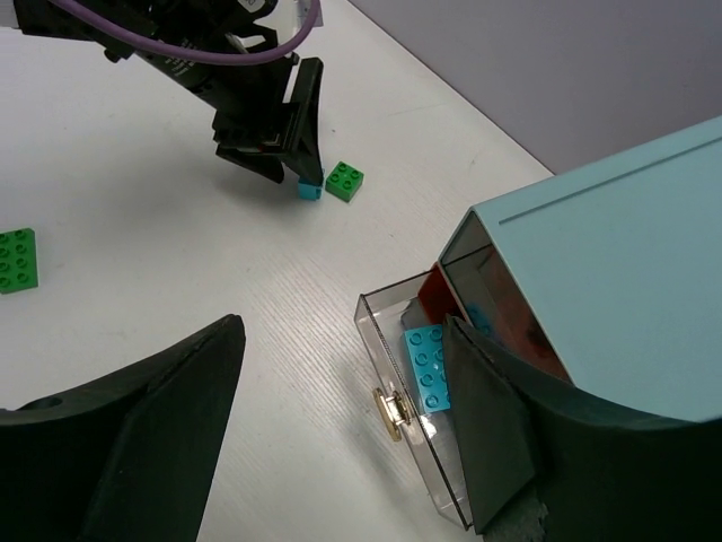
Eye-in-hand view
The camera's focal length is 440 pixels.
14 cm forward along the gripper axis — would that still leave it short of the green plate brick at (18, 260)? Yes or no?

yes

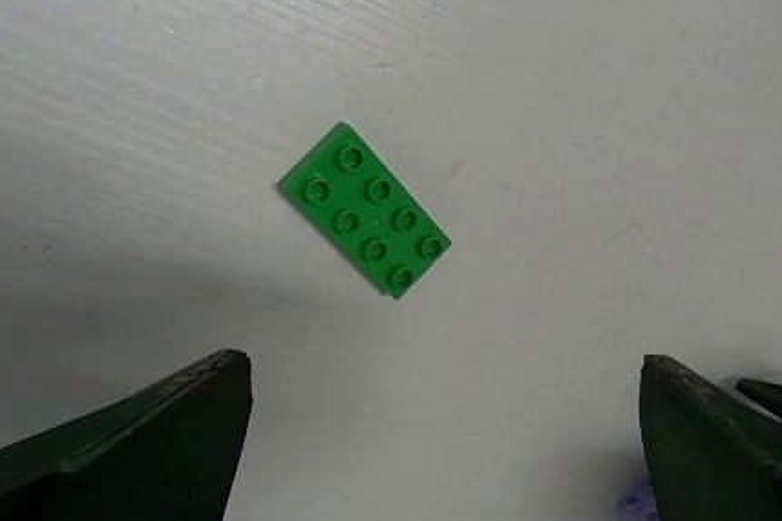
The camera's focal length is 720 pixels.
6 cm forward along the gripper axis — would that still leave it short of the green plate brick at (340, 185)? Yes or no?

yes

